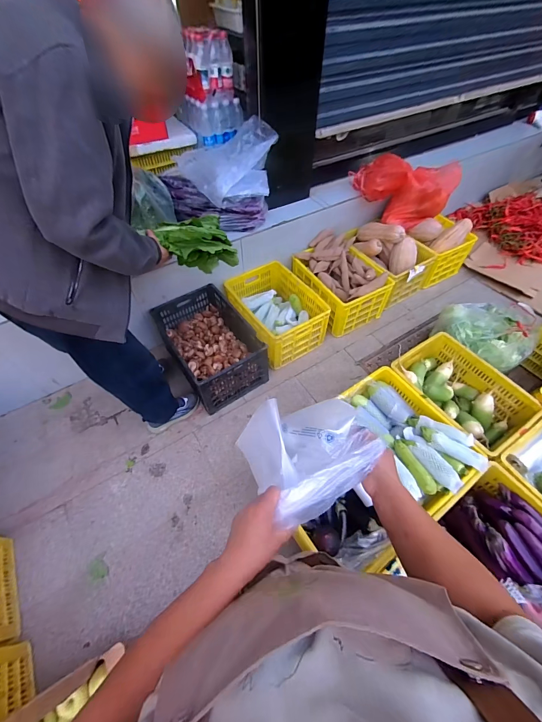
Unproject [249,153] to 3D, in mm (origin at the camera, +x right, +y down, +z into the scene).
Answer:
(-101, -962, 1430)

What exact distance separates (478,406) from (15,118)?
1799mm

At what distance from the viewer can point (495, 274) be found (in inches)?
84.97

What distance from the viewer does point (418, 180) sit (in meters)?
1.649

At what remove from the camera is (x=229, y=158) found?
1.402 m

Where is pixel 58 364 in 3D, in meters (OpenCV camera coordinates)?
(-1.106, 0.017, 1.604)

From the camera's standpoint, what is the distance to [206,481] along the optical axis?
1366mm

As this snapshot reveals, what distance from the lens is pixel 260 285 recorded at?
1.881m

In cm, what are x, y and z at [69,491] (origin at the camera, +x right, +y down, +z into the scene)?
(-87.6, 56.7, 133.8)

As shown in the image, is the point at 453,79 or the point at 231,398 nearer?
the point at 231,398

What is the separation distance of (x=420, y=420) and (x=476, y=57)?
2053mm

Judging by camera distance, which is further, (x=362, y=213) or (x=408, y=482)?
(x=362, y=213)

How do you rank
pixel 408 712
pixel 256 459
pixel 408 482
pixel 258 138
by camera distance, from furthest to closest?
pixel 258 138, pixel 408 482, pixel 256 459, pixel 408 712

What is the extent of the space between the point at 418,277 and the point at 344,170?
0.828m

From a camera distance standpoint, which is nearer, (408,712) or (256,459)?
(408,712)

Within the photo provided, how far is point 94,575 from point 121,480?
13.65 inches

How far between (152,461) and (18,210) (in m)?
1.094

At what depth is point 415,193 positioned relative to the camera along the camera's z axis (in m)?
1.758

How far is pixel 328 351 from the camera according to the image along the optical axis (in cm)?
179.5

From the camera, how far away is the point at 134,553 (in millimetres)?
1213

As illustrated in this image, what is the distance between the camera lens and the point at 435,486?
1.039 m

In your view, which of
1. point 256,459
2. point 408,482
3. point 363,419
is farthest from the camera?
point 363,419

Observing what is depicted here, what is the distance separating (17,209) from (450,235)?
6.840 feet
